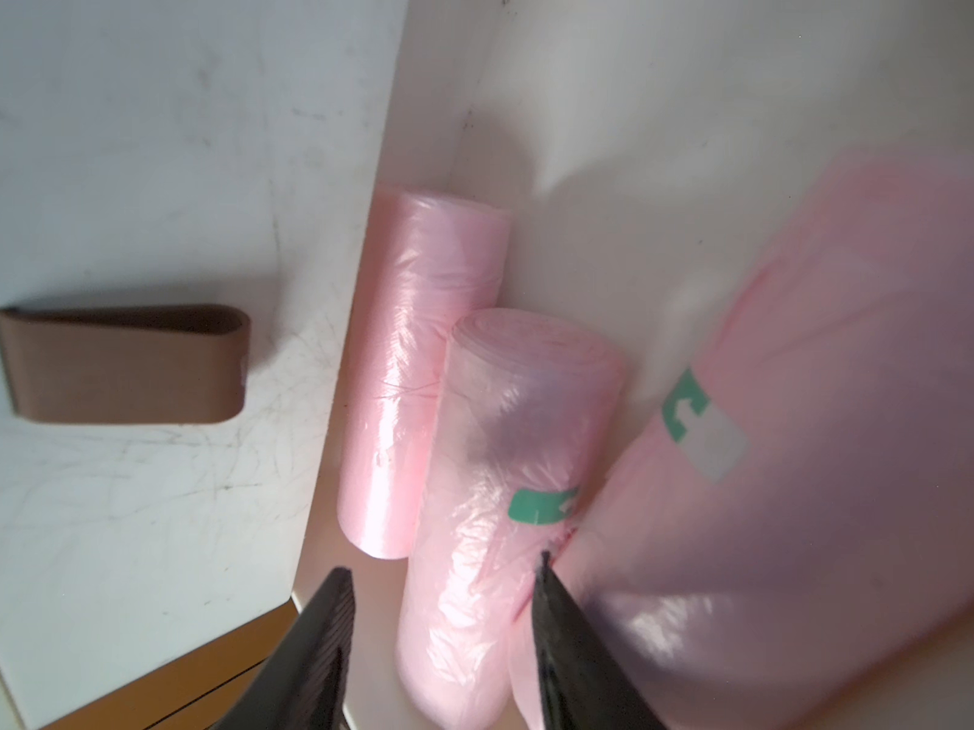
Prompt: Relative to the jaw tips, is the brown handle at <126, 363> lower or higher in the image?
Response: higher

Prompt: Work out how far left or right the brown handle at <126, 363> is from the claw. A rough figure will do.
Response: 0.06 metres to the left

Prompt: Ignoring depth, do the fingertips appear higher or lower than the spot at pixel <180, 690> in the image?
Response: higher

